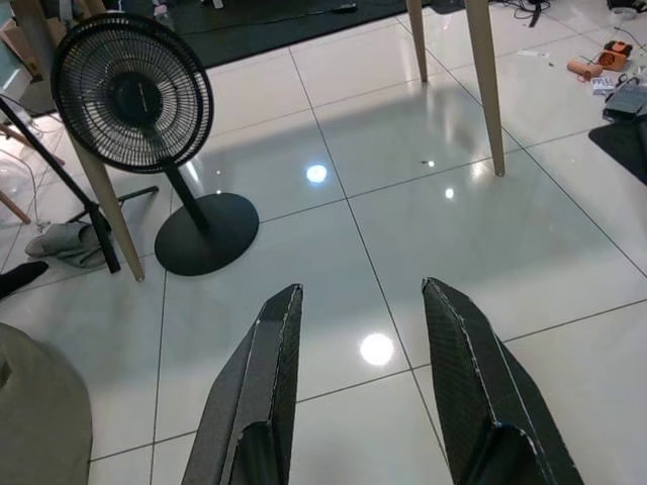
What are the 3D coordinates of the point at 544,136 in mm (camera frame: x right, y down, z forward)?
(655, -314, 1246)

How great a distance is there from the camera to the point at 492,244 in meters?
1.02

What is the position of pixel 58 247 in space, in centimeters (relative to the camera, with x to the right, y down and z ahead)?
(-83.5, 2.0, 127.8)

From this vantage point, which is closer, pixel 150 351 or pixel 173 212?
pixel 150 351

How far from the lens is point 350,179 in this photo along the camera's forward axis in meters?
1.27

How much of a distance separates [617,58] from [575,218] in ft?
2.43

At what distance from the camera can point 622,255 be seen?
945 mm

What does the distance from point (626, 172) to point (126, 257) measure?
4.460 feet

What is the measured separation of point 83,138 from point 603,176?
50.01 inches

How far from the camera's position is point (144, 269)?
119.2 centimetres

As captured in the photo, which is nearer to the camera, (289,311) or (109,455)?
(289,311)

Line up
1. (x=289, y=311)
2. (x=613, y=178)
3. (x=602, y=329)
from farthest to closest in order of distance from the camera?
(x=613, y=178), (x=602, y=329), (x=289, y=311)

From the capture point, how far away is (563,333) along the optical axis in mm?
857

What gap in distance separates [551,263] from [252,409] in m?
1.04

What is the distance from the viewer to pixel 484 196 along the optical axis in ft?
3.70

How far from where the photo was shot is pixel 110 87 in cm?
88.1

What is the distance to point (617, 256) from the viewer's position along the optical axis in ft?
3.10

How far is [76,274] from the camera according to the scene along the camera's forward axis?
1239mm

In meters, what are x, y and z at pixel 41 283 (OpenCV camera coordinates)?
(-0.859, 0.129, 1.241)

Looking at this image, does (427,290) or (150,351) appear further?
(150,351)

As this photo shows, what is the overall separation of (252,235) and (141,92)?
0.46m

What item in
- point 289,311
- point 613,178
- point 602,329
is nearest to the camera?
point 289,311

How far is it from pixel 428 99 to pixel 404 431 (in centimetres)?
112.6
